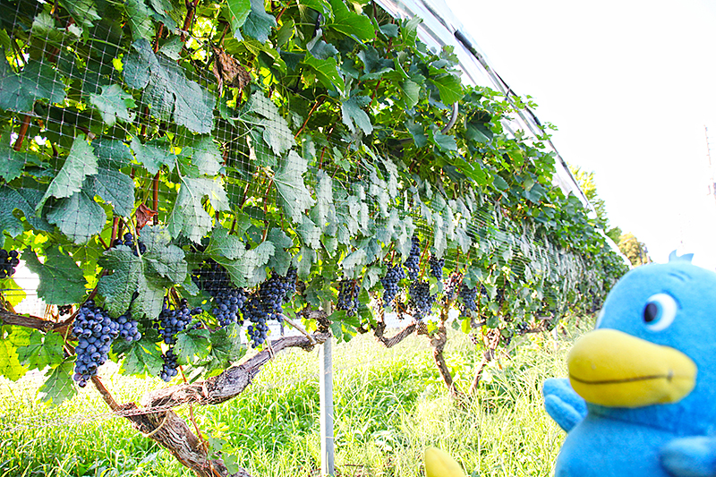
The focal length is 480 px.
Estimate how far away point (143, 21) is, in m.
0.579
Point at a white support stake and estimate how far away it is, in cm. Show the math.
Pixel: (326, 404)
Opposite edges: (326, 304), (326, 474)
Size in the image = 474 - 304 = 170 px
Physical size ~ 49.4 cm
Depth = focal length * physical size / size in the image = 480 * 49.4 / 170 = 139.5 cm
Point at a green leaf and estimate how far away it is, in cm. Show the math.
Pixel: (169, 89)
Opposite edges: (128, 55), (212, 128)
Size in the image = sqrt((212 - 128)**2 + (128 - 55)**2) = 111 px
Physical size ~ 14.5 cm
Depth = focal length * physical size / size in the image = 480 * 14.5 / 111 = 62.7 cm
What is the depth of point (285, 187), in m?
0.742
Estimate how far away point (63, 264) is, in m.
0.563
